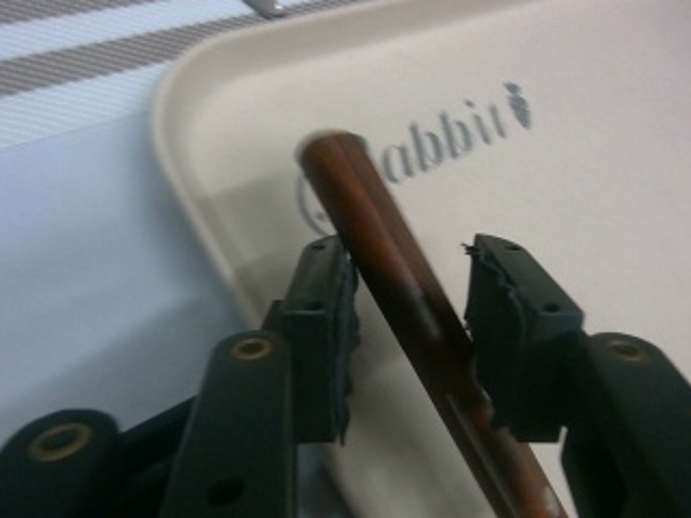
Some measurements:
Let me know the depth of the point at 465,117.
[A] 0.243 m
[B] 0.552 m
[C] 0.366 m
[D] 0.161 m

D

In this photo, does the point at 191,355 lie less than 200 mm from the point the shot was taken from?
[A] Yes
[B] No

A

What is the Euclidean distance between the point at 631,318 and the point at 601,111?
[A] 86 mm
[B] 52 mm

A

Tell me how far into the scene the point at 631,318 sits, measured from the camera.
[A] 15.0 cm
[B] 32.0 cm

A

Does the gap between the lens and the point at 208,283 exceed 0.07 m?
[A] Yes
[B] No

A

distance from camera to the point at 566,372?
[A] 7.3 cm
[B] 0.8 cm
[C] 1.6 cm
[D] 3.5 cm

A

